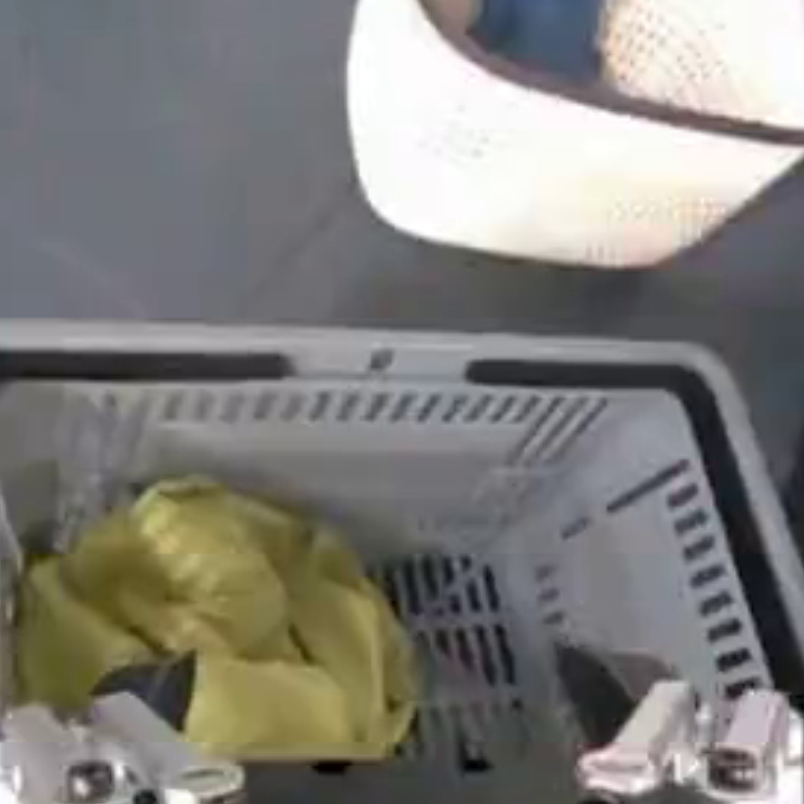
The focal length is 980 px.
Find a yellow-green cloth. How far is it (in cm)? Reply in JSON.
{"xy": [228, 646], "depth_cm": 54.6}
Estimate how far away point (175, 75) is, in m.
0.878
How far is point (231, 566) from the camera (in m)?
0.565
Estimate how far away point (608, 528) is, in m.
0.641
